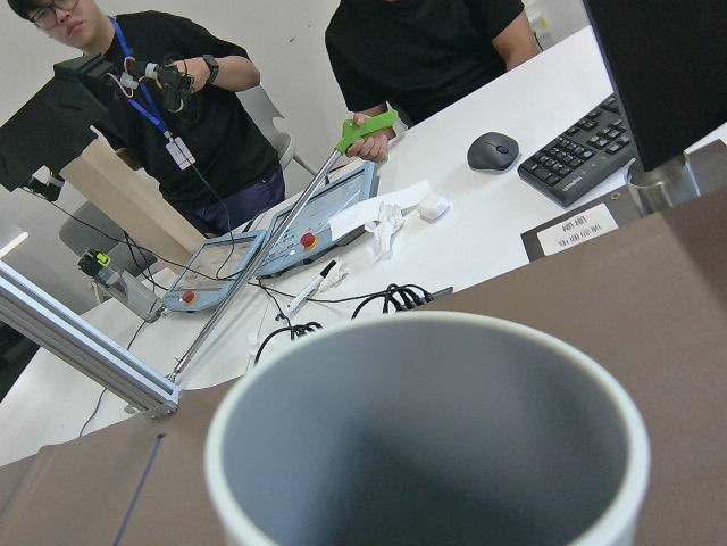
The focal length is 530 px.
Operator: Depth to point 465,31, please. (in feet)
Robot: That's 4.0 ft.
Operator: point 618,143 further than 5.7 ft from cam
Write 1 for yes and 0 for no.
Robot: 0
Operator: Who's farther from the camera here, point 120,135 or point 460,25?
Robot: Point 120,135 is further.
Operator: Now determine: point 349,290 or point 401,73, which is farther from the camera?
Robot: Farther: point 401,73
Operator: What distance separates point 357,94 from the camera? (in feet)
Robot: Close to 4.6 ft.
